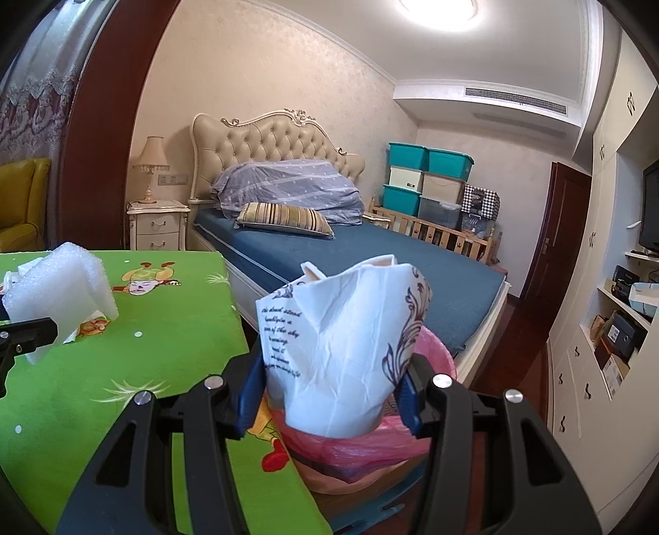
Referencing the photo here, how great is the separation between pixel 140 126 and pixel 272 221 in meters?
1.40

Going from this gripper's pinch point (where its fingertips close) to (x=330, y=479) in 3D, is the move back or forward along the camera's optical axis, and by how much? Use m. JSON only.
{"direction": "forward", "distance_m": 0.058}

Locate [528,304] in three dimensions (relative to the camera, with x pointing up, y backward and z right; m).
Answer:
(-0.459, -2.674, 2.744)

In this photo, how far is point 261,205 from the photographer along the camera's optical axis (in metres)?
1.42

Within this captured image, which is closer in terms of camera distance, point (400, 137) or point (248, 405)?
point (248, 405)

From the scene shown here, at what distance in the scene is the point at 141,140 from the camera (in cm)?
134.5

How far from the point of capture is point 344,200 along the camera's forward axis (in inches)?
82.31

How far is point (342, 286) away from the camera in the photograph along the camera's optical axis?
3.52 inches

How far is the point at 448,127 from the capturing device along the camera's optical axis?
3.36 m

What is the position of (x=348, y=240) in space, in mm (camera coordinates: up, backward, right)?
(185, -1535, 121)

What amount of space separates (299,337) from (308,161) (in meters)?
2.16

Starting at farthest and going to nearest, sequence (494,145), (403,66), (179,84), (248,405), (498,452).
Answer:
(494,145)
(403,66)
(179,84)
(248,405)
(498,452)

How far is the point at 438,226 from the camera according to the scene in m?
2.92

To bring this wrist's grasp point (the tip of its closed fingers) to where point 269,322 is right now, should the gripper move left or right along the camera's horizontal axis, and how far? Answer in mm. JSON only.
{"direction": "left", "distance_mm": 23}

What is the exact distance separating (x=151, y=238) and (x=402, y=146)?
10.443ft

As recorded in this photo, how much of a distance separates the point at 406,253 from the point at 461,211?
1791 millimetres

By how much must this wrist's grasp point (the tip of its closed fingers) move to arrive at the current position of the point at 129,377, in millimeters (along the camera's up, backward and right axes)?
(-67, -43, -193)

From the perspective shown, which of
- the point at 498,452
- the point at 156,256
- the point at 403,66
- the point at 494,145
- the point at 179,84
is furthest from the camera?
the point at 494,145

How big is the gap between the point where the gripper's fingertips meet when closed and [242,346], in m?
0.18

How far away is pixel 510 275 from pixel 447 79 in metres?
2.93

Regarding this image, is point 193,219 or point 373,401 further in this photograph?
point 193,219

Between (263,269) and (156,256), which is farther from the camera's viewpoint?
(263,269)

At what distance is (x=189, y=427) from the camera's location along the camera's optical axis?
5.1cm

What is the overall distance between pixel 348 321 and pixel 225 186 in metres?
1.77

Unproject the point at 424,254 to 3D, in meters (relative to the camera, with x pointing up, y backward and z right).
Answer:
(0.112, -1.614, 0.638)

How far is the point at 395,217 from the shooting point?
11.122 ft

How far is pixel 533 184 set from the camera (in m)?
2.57
